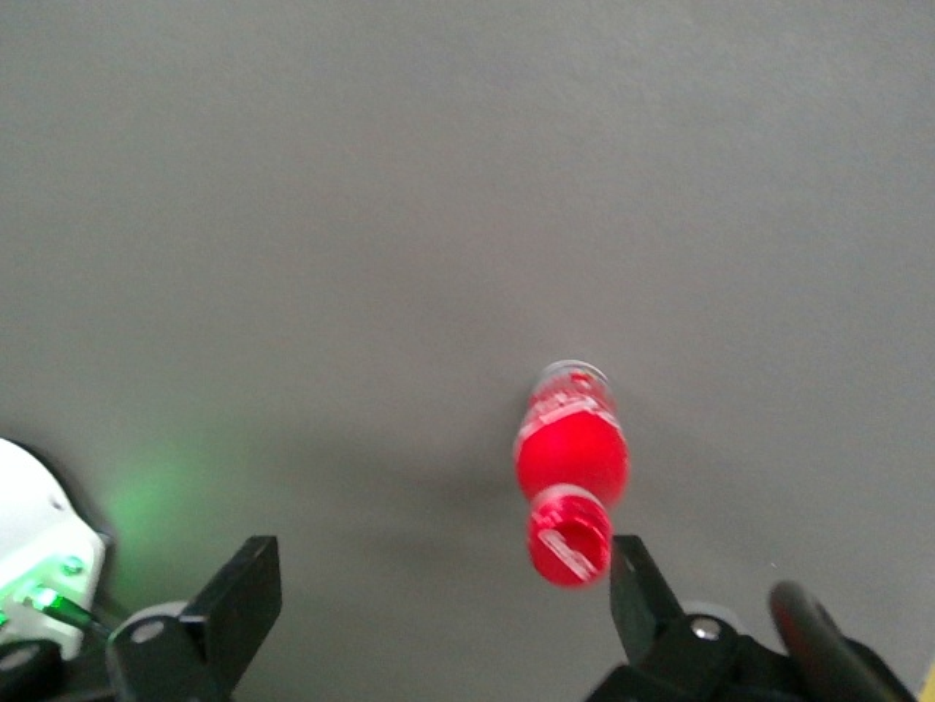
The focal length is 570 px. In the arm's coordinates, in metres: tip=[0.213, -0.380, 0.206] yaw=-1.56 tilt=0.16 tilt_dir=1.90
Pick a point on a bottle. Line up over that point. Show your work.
Bottle: pixel (570, 449)
Spot straight below the gripper: (511, 373)
Gap right in the picture ≈ 0.037 m
Gap up in the picture ≈ 0.001 m
Picture right, in the arm's axes = (cos(yaw), sin(yaw)) = (cos(-1.56), sin(-1.56)) = (0.011, -1.000)
Picture up, in the arm's axes = (-sin(yaw), cos(yaw)) = (1.000, 0.011)
Move = gap right × picture right + gap up × picture up = 0.037 × (0.011, -1.000) + 0.001 × (1.000, 0.011) = (0.001, -0.037) m
Target = tip + move = (0.213, -0.380) + (0.001, -0.037) = (0.214, -0.417) m
Distance to move = √(0.001² + (-0.037)²) = 0.037 m
Already lined up (within 0.02 m)? 0.037 ≥ 0.02, so no
